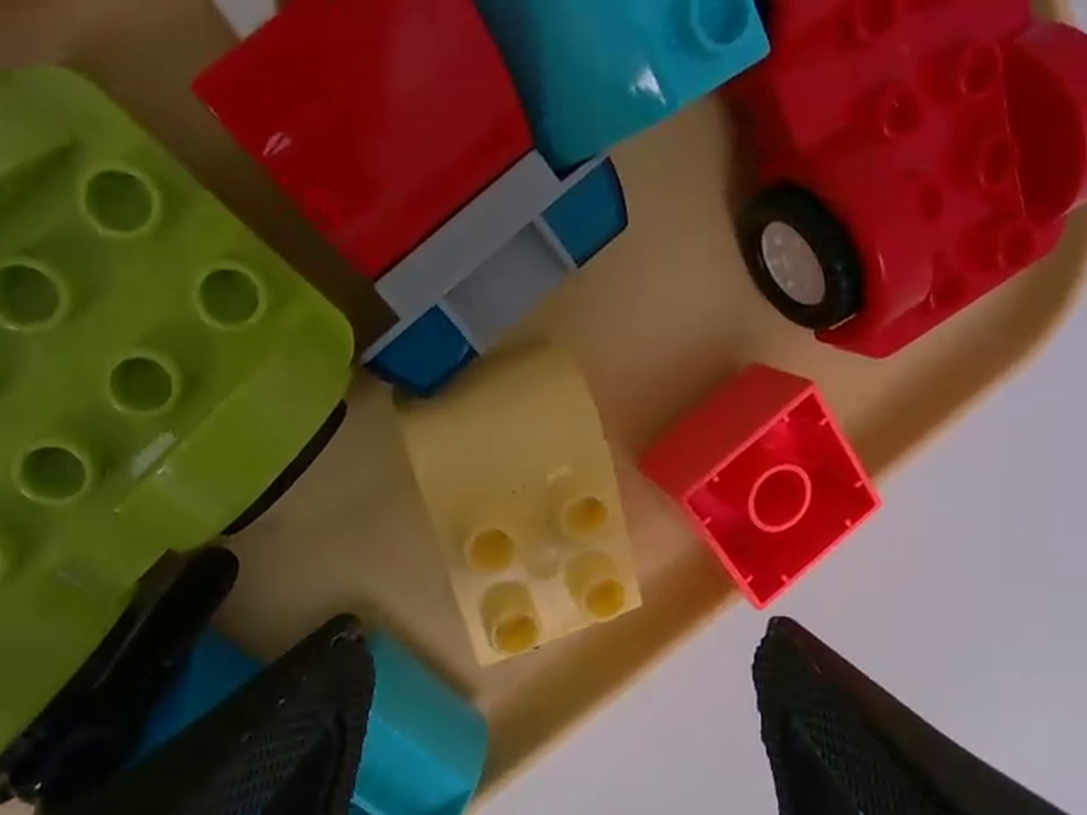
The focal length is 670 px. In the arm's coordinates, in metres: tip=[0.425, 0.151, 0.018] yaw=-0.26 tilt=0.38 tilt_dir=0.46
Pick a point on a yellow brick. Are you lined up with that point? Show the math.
Yellow brick: at (512, 457)
Spot straight below the gripper: (527, 591)
Error right in the image: about -0.002 m
Error up in the image: about 0.024 m
Image right, in the arm's axes = (cos(yaw), sin(yaw)) = (cos(-0.26), sin(-0.26)) = (0.966, -0.257)
Image up, in the arm's axes = (-sin(yaw), cos(yaw)) = (0.257, 0.966)
Move = error right * image right + error up * image up = -0.002 * (0.966, -0.257) + 0.024 * (0.257, 0.966) = (0.004, 0.024) m
Goal = tip + move = (0.425, 0.151) + (0.004, 0.024) = (0.429, 0.175) m
Distance to move = sqrt(0.004^2 + 0.024^2) = 0.024 m
Lined up (within 0.02 m)? 0.024 >= 0.02, so no
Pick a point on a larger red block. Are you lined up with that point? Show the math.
Larger red block: at (379, 109)
Spot straight below the gripper: (527, 591)
Error right in the image: about -0.021 m
Error up in the image: about 0.073 m
Image right, in the arm's axes = (cos(yaw), sin(yaw)) = (cos(-0.26), sin(-0.26)) = (0.966, -0.257)
Image up, in the arm's axes = (-sin(yaw), cos(yaw)) = (0.257, 0.966)
Move = error right * image right + error up * image up = -0.021 * (0.966, -0.257) + 0.073 * (0.257, 0.966) = (-0.002, 0.076) m
Goal = tip + move = (0.425, 0.151) + (-0.002, 0.076) = (0.423, 0.227) m
Distance to move = sqrt((-0.002)^2 + 0.076^2) = 0.076 m
Lined up (within 0.02 m)? 0.076 >= 0.02, so no
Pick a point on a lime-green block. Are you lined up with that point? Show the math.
Lime-green block: at (172, 360)
Spot straight below the gripper: (527, 591)
Error right in the image: about -0.048 m
Error up in the image: about 0.043 m
Image right, in the arm's axes = (cos(yaw), sin(yaw)) = (cos(-0.26), sin(-0.26)) = (0.966, -0.257)
Image up, in the arm's axes = (-sin(yaw), cos(yaw)) = (0.257, 0.966)
Move = error right * image right + error up * image up = -0.048 * (0.966, -0.257) + 0.043 * (0.257, 0.966) = (-0.035, 0.054) m
Goal = tip + move = (0.425, 0.151) + (-0.035, 0.054) = (0.390, 0.205) m
Distance to move = sqrt((-0.035)^2 + 0.054^2) = 0.064 m
Lined up (within 0.02 m)? 0.064 >= 0.02, so no
